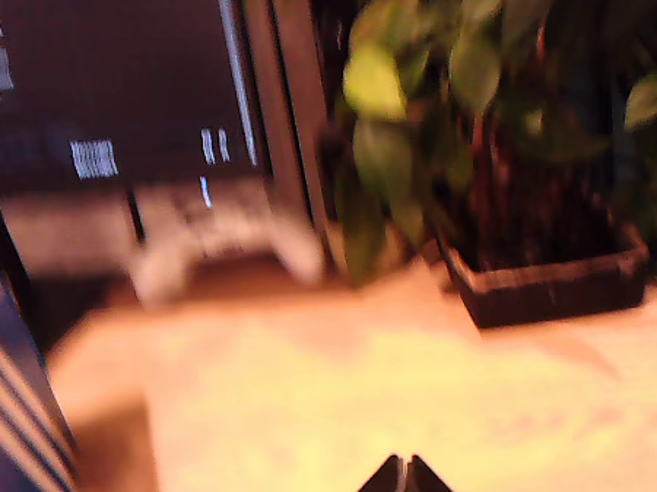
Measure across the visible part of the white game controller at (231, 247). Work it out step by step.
True size ≈ 15.5 cm
Opposite edges: (131, 261), (318, 236)
Size in pixels = sqrt((318 - 131)^2 + (261 - 236)^2) = 189 px
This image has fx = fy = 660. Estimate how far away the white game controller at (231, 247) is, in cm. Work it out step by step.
Distance = focal length * true size / size in pixels = 660 * 15.5 / 189 = 54.1 cm
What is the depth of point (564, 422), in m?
0.36
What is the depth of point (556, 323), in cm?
45.2
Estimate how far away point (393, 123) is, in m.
0.40
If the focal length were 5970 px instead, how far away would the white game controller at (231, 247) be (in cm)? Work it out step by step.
Distance = focal length * true size / size in pixels = 5970 * 15.5 / 189 = 489.6 cm
